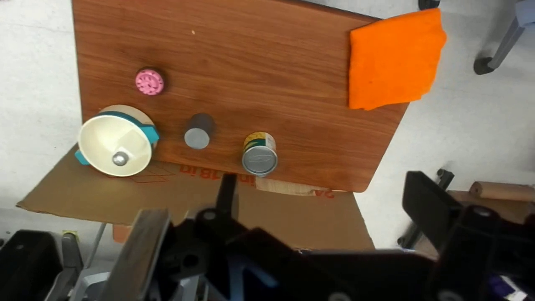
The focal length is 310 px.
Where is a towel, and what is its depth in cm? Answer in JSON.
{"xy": [395, 60], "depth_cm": 52.7}
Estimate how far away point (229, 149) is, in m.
0.626
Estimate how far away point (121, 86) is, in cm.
55.7
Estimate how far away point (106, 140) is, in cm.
56.7
